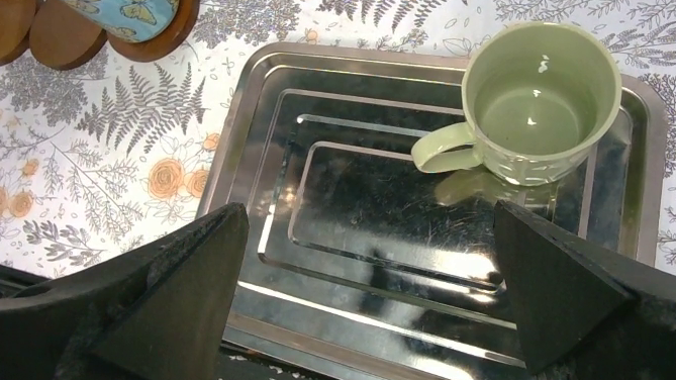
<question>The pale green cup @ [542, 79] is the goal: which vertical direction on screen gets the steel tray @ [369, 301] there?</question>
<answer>up</answer>
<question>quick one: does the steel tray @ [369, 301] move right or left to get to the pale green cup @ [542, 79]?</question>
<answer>right</answer>
